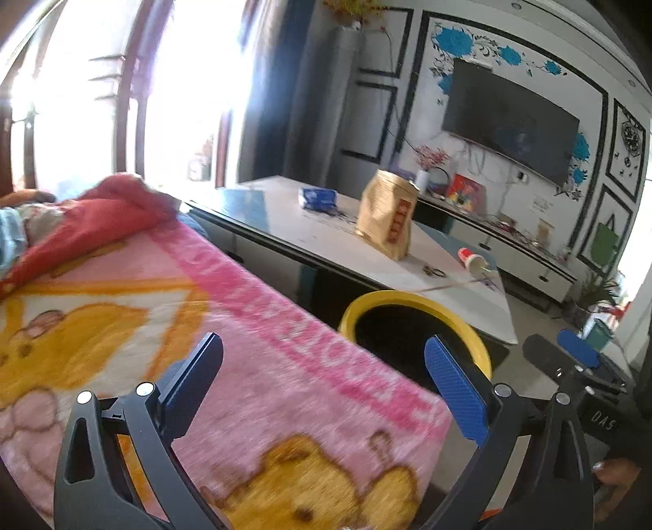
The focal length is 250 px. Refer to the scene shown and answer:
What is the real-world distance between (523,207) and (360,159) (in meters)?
1.64

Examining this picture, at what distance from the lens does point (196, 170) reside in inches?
100.33

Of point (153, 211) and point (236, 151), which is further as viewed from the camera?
point (236, 151)

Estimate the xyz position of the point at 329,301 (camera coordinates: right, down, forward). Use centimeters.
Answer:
(1.5, 10.1, 76.3)

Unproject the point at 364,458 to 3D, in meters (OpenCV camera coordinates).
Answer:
(0.034, 0.160, 0.164)

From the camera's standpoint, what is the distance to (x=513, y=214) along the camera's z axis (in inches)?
68.64

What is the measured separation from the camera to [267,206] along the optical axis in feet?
3.23

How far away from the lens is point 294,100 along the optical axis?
1.76 meters

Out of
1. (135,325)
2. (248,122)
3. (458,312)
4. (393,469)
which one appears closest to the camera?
(393,469)

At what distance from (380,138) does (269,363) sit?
237.5cm

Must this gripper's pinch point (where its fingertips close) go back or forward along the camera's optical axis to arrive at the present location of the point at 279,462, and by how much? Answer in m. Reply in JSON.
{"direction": "forward", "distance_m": 0.021}

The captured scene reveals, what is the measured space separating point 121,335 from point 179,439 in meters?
0.14

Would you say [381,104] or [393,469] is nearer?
[393,469]

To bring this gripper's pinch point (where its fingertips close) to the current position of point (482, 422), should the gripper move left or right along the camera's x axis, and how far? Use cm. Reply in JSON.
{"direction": "right", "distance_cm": 4.9}

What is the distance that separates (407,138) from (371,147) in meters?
0.36

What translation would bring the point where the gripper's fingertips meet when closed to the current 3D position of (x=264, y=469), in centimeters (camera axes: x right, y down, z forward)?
(-4.6, 12.0, 1.3)

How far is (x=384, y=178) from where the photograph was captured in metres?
0.76

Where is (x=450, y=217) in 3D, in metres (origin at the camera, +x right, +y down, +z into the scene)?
(0.971, -0.391, 1.736)

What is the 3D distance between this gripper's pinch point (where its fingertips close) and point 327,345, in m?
0.15

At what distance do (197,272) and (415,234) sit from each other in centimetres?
93.4

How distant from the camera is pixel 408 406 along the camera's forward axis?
21.5cm

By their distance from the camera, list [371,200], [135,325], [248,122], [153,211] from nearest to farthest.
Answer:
[135,325] < [153,211] < [371,200] < [248,122]

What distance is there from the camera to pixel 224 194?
1046 mm

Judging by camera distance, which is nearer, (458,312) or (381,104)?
(458,312)

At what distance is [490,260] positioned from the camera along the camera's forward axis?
3.310 feet

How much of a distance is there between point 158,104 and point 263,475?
8.282 feet

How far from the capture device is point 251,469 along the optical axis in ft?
0.46
